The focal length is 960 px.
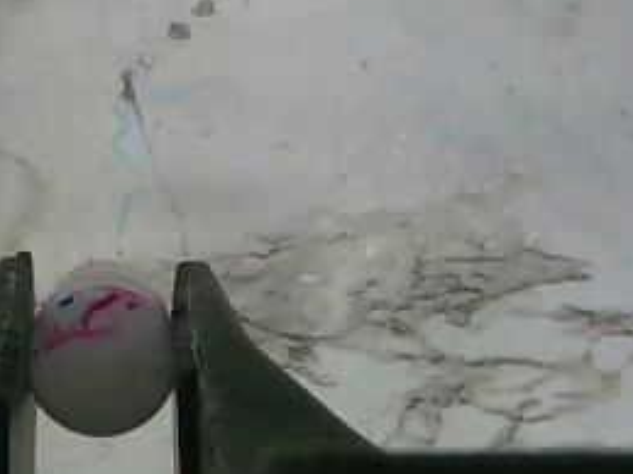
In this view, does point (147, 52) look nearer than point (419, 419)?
Yes

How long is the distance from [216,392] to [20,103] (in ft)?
0.415

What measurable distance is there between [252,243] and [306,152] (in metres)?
0.024

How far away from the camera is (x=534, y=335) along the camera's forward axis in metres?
0.233

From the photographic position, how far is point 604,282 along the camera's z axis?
0.231 metres

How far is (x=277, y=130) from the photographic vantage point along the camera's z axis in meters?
0.210

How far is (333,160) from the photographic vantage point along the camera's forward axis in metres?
0.214

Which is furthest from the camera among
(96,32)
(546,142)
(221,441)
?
(546,142)

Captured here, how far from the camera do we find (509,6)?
0.209 metres

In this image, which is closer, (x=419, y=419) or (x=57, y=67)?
(x=57, y=67)

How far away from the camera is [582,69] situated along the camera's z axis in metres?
0.215

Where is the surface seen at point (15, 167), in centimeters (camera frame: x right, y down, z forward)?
(-6.6, -1.5, 20.5)

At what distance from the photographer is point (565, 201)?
0.735 ft

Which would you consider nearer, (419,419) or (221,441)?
(221,441)

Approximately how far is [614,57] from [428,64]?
4.0 centimetres

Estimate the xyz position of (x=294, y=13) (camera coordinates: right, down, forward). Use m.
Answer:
(-0.005, -0.048, 0.203)

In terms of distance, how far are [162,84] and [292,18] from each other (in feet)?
0.102

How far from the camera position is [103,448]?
0.750 feet

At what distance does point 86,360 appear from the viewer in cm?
12.0

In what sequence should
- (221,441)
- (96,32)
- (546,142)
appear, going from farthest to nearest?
(546,142)
(96,32)
(221,441)

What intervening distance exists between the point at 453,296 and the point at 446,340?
11mm

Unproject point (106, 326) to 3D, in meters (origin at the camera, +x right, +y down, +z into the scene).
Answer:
(-0.027, 0.011, 0.121)

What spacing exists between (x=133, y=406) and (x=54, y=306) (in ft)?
0.054
